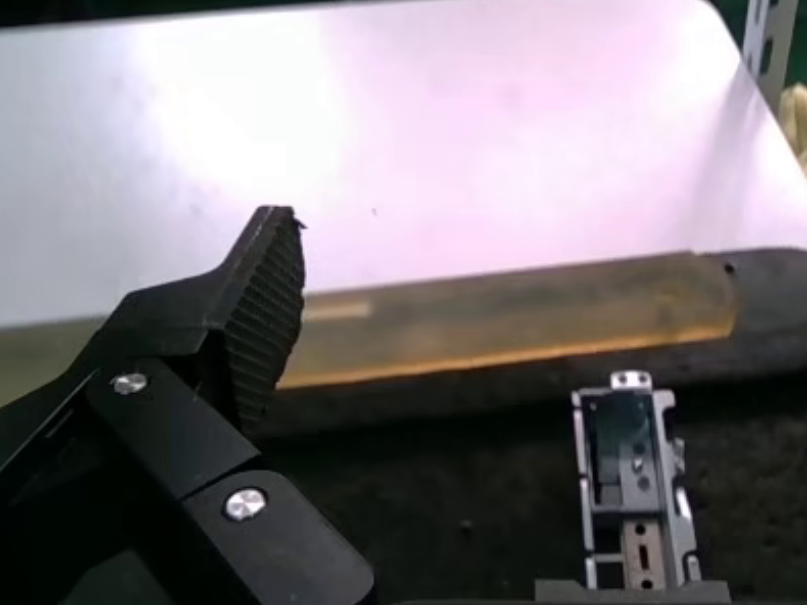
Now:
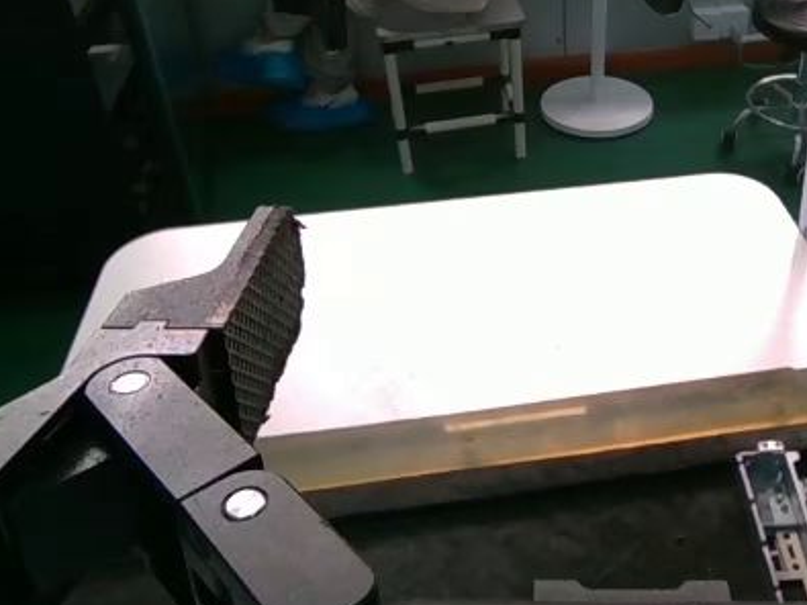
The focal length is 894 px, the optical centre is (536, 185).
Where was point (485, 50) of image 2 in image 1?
out of view
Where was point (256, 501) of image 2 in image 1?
on the gripper
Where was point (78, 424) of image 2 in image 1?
on the gripper
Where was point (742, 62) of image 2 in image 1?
out of view
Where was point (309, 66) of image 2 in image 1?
out of view
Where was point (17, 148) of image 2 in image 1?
out of view
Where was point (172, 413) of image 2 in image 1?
on the gripper
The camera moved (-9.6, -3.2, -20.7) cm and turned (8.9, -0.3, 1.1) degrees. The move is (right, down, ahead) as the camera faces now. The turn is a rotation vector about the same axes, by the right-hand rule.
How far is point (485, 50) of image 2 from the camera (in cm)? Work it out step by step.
Match in image 1: out of view, so can't triangulate
Depth ≈ 251.7 cm
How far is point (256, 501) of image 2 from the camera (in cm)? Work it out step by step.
Match in image 1: it moves with the camera, so can't triangulate
Depth ≈ 8.1 cm
